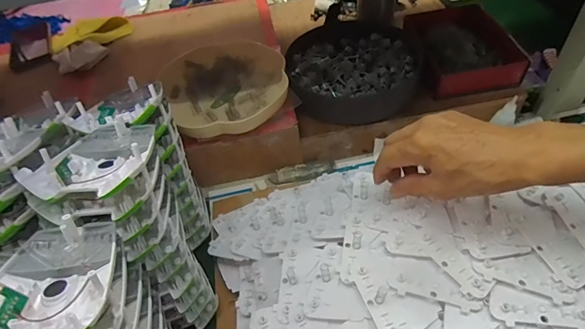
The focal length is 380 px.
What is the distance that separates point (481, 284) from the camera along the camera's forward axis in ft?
1.16

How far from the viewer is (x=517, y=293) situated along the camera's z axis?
0.35m

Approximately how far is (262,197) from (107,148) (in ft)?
0.82

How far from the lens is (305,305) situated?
0.38m

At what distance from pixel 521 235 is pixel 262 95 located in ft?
1.25

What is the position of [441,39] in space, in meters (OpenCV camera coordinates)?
(0.239, -0.201, 0.614)

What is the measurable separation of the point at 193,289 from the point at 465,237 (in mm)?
298

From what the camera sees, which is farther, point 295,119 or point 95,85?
point 95,85

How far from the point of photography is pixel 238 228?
19.81 inches

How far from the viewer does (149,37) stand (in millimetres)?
745

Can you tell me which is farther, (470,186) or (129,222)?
(129,222)

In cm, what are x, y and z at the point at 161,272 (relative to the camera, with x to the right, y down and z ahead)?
(-13.8, 11.3, 40.1)

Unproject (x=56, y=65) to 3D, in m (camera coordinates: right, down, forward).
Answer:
(-0.443, -0.186, 0.718)

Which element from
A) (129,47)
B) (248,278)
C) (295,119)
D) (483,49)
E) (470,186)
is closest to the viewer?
(470,186)

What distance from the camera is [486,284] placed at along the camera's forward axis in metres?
0.35

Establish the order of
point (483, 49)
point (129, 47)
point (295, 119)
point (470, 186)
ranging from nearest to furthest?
point (470, 186), point (295, 119), point (483, 49), point (129, 47)

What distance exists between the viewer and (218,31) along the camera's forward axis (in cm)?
74.2

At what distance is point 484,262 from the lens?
362mm

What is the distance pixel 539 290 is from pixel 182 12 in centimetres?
76.9

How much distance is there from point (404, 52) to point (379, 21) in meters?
0.09

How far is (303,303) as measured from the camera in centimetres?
38.2

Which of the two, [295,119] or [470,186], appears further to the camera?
[295,119]

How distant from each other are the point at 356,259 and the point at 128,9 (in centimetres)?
99.3
